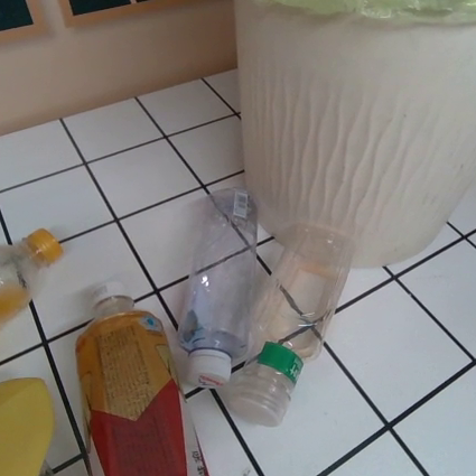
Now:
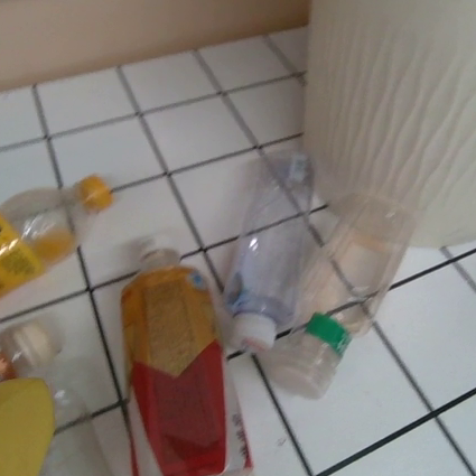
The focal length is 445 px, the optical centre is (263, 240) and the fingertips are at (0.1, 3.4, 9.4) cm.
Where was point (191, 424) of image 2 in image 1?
[151, 466]
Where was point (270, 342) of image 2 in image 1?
[226, 375]
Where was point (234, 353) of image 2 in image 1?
[192, 390]
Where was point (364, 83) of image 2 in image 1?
[289, 124]
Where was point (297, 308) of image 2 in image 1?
[250, 339]
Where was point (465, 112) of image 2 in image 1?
[381, 144]
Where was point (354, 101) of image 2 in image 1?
[283, 140]
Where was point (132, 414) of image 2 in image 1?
[93, 465]
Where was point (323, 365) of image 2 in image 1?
[277, 393]
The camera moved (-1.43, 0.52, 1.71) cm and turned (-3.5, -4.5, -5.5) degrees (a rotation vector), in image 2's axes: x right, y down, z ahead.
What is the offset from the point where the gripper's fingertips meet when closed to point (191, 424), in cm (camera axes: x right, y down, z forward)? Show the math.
Match in image 1: (151, 466)
Lens distortion: small
With the camera's turn undone = (151, 466) rotated by (3.5, 4.5, 5.5) degrees = (171, 420)
Shift in x = 171 - 191 = -20 px
Pixels from centre = 171 - 263 = -92 px
Depth = (focal length * move right - pixels from centre * move ahead) / shift = (445 * (-1.43) - (-92) * 1.71) / (-20) = (-636.35 - (-157.32)) / (-20) = -479.03 / (-20) = 24.0 cm
Right of the camera = (x - centre x) * depth / focal length = (191 - 263) * 24.0 / 445 = -3.9 cm
Down from the camera = (y - centre y) * depth / focal length = (424 - 240) * 24.0 / 445 = 9.9 cm
From the fingertips = (right, down, depth) - fingertips = (-3.9, 9.9, 24.0) - (0.1, 3.4, 9.4) = (-4.0, 6.5, 14.6) cm
If I closed now, would that point be between the fingertips? no
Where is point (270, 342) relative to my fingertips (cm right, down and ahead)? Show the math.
Match in image 1: (226, 375)
Lens distortion: small
With the camera's turn undone = (226, 375) rotated by (3.5, 4.5, 5.5) degrees = (250, 343)
Shift in x = 250 - 270 = -20 px
Pixels from centre = 250 - 263 = -13 px
Depth = (focal length * move right - pixels from centre * move ahead) / shift = (445 * (-1.43) - (-13) * 1.71) / (-20) = (-636.35 - (-22.23)) / (-20) = -614.12 / (-20) = 30.7 cm
Right of the camera = (x - centre x) * depth / focal length = (270 - 263) * 30.7 / 445 = 0.5 cm
Down from the camera = (y - centre y) * depth / focal length = (342 - 240) * 30.7 / 445 = 7.0 cm
From the fingertips = (right, down, depth) - fingertips = (0.5, 7.0, 30.7) - (0.1, 3.4, 9.4) = (0.4, 3.6, 21.3) cm
If I closed now, would that point be between the fingertips? no
